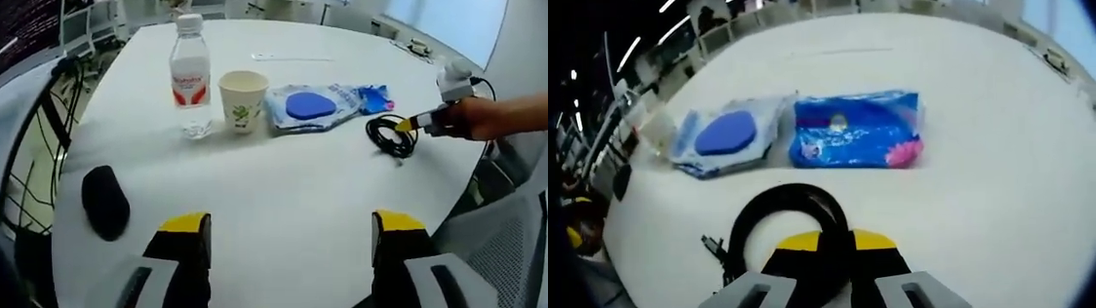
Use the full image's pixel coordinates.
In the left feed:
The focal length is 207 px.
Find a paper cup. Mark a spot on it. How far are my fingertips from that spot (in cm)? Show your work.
Where the fingertips would meet: pixel (287, 204), depth: about 12.4 cm
Paper cup: pixel (243, 99), depth: about 27.3 cm
Ahead = object depth - fingertip depth = 27.3 - 12.4 = 14.9 cm
Right of the fingertips: about -6.3 cm
Down from the fingertips: about -8.4 cm
Total distance = sqrt(ahead^2 + right^2 + down^2) = sqrt(14.9^2 + (-6.3)^2 + (-8.4)^2) = 18.2 cm
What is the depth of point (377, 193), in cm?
27.1
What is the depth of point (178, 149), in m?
0.265
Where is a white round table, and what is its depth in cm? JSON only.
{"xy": [296, 185], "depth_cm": 26.1}
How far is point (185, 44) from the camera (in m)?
0.207
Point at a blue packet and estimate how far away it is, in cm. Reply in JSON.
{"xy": [372, 97], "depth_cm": 48.9}
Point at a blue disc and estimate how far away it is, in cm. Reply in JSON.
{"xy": [310, 105], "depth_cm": 39.7}
